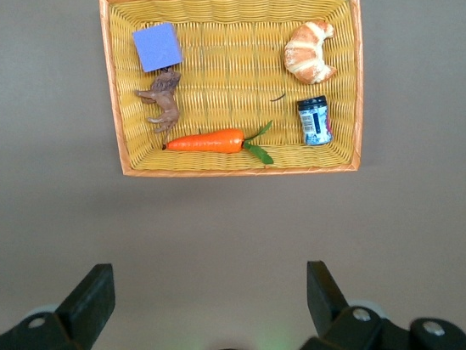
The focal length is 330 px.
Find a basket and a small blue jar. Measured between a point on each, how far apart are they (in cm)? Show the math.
Basket: pixel (234, 31), depth: about 55.2 cm
Small blue jar: pixel (313, 108), depth: about 53.7 cm
Difference in the image plane: about 18.4 cm
Depth difference = 55.2 - 53.7 = 1.5 cm
Straight-line distance = sqrt(difference in the image plane^2 + depth difference^2) = sqrt(18.4^2 + 1.5^2) = 18.5 cm
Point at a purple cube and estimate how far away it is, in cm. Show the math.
Pixel: (157, 43)
Edges: (151, 27), (164, 67)
Size in pixels = sqrt((164 - 151)^2 + (67 - 27)^2) = 42 px
Physical size: about 6.0 cm
Distance from the camera = focal length * physical size / size in pixels = 330 * 6.0 / 42 = 47.1 cm
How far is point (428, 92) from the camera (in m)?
0.57
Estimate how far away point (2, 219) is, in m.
0.61
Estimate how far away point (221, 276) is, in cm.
62.7
